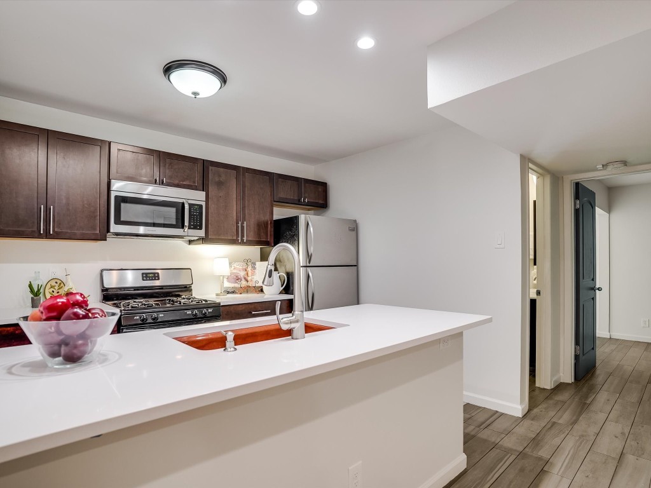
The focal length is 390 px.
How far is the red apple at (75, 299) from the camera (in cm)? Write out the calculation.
Edges: (65, 296), (88, 300)
True span ≈ 6.6 cm
Apparent span = √((88 - 65)² + (300 - 296)²) = 23 px
Depth = focal length · true span / apparent span = 390 · 6.6 / 23 = 111.9 cm
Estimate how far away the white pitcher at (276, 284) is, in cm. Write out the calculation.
Edges: (262, 284), (286, 284)
True span ≈ 23.8 cm
Apparent span = 286 - 262 = 24 px
Depth = focal length · true span / apparent span = 390 · 23.8 / 24 = 386.8 cm
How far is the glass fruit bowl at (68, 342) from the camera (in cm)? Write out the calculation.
Edges: (18, 322), (119, 315)
True span ≈ 28.9 cm
Apparent span = √((119 - 18)² + (322 - 315)²) = 101 px
Depth = focal length · true span / apparent span = 390 · 28.9 / 101 = 111.6 cm
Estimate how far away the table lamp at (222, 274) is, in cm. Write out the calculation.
Edges: (221, 257), (221, 295)
True span ≈ 37.6 cm
Apparent span = 295 - 257 = 38 px
Depth = focal length · true span / apparent span = 390 · 37.6 / 38 = 385.9 cm
